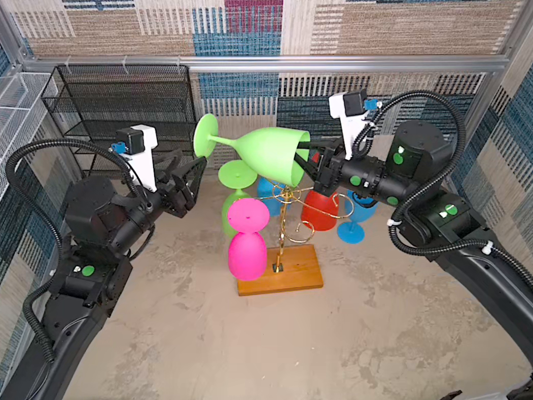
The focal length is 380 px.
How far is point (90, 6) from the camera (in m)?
0.858
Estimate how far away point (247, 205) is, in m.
0.703
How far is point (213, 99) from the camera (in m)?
1.070
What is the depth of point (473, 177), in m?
1.141
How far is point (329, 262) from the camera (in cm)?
101.9
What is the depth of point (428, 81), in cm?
103.9
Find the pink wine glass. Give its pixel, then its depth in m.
(248, 216), 0.685 m
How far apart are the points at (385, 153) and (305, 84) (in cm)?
37.8
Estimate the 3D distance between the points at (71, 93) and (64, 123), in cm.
14.4
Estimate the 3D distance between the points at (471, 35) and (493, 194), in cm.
41.8
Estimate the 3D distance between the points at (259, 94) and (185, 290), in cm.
56.1
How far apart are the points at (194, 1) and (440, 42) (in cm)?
60.2
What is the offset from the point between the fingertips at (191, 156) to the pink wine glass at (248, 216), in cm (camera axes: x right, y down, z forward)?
9.5, 10.1, 4.3
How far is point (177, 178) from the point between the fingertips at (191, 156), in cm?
9.1
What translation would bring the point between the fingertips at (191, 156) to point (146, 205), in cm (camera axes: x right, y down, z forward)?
-5.5, 8.3, -8.0
